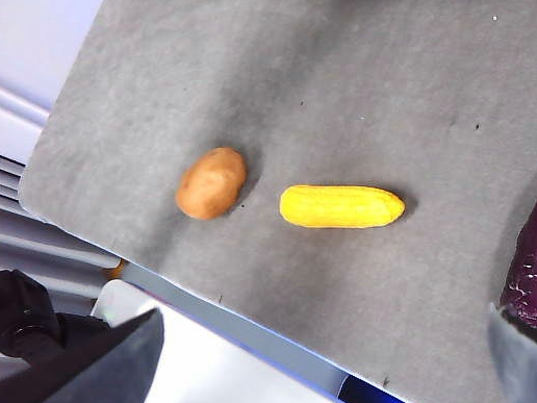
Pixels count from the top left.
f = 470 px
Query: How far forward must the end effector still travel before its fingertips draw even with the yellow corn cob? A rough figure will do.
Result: Approximately 333 millimetres.
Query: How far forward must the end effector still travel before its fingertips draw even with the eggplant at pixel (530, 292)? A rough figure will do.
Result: Approximately 199 millimetres.
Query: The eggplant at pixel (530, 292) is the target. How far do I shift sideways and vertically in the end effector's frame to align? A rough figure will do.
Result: To line the gripper up with the eggplant at pixel (530, 292) in its own frame, it should move 144 millimetres to the right and 95 millimetres down.
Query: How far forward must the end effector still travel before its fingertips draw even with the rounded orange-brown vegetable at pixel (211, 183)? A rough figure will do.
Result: Approximately 406 millimetres.
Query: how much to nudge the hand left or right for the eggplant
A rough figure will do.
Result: 144 millimetres to the right, approximately.
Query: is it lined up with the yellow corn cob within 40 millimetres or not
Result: no
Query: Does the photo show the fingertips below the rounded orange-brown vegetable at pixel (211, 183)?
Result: Yes.
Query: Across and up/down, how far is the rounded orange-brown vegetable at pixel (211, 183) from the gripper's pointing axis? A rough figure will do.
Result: It's 135 millimetres to the left and 72 millimetres down in the gripper's frame.
